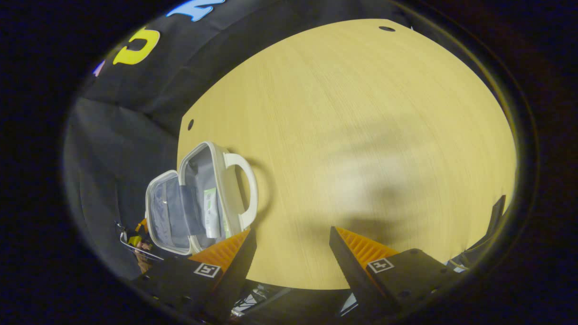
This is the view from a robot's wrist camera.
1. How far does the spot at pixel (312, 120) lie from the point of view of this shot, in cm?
About 25.7 cm.
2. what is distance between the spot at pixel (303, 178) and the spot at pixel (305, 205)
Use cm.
About 5.0 cm.
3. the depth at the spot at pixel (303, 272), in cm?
About 20.9 cm.
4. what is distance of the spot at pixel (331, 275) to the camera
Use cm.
About 18.3 cm.
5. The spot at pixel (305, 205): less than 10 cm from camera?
No.
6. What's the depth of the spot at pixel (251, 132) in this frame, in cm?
About 33.1 cm.
